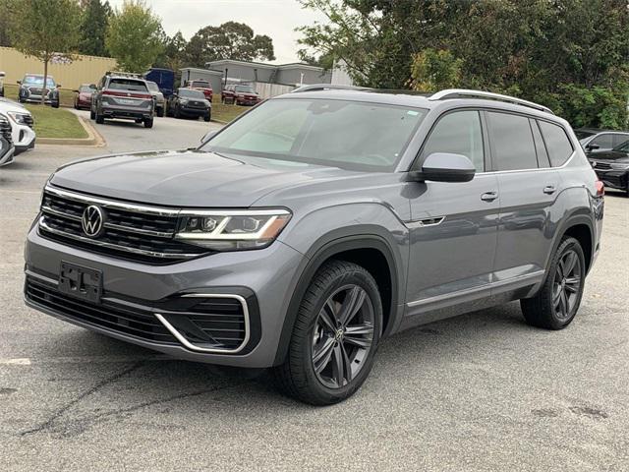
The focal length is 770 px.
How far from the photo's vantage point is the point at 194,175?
4.07 m

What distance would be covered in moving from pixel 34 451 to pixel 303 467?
3.85 ft

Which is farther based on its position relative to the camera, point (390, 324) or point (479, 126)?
point (479, 126)

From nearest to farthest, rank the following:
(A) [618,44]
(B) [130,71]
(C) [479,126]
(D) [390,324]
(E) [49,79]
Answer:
1. (D) [390,324]
2. (C) [479,126]
3. (A) [618,44]
4. (E) [49,79]
5. (B) [130,71]

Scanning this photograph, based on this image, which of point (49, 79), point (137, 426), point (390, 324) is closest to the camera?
point (137, 426)

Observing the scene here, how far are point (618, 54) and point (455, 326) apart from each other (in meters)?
25.4

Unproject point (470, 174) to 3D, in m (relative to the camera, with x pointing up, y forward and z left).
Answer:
(0.37, 4.60, -0.93)

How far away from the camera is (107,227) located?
388 cm

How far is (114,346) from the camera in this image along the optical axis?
4867mm

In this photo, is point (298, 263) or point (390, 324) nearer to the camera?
point (298, 263)

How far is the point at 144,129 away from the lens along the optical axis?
86.4 ft

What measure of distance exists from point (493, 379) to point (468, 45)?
22.9 m

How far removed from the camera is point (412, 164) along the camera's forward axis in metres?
4.68

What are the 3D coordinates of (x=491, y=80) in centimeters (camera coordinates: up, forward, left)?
(552, 2733, -629)

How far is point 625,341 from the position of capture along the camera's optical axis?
6.10m

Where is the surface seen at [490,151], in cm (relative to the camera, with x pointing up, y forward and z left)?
(59, 542, -124)

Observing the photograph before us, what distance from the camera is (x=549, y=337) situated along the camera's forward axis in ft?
20.0

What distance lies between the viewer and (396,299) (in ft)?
14.8

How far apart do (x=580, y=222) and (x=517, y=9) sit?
70.6 feet

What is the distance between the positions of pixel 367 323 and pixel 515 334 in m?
2.19

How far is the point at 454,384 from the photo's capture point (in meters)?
4.75

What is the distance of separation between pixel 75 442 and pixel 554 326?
13.5 feet

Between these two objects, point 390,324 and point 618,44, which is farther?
point 618,44
